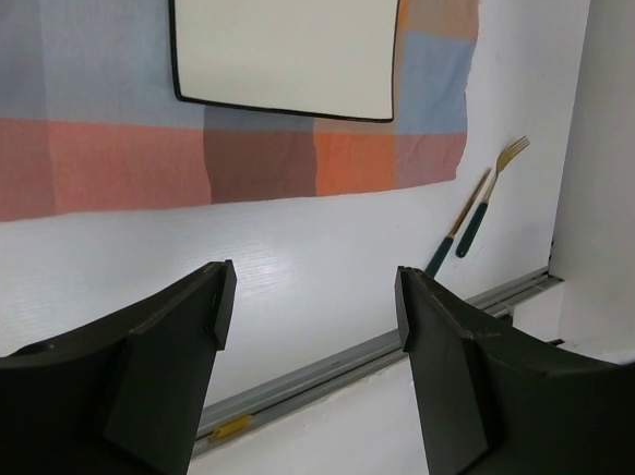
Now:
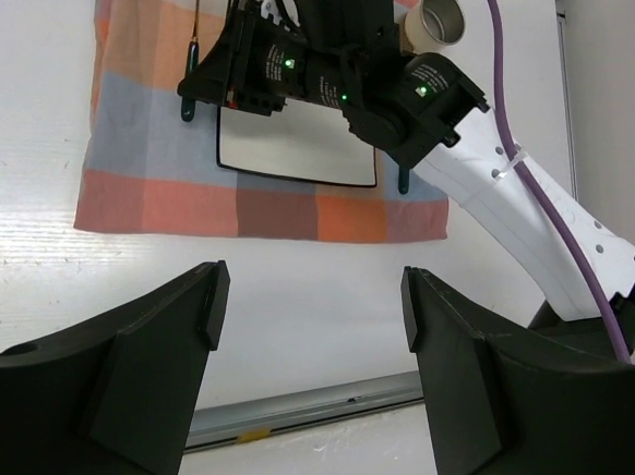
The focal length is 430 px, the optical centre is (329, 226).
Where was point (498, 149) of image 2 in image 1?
moved
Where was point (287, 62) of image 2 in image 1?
out of view
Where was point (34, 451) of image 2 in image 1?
on the gripper
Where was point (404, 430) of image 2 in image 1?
[388, 387]
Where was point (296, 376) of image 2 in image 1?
[282, 358]
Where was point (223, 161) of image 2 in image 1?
[184, 89]
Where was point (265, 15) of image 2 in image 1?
out of view
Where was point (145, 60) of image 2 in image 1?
out of view
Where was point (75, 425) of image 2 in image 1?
on the gripper
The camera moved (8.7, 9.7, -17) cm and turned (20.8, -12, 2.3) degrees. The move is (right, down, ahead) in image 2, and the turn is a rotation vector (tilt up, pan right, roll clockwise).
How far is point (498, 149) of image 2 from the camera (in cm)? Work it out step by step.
In image 1: it moved, so can't triangulate
Depth by eye ≈ 32.8 cm
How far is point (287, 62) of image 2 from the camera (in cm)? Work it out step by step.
In image 1: out of view, so can't triangulate
Depth by eye ≈ 37.9 cm
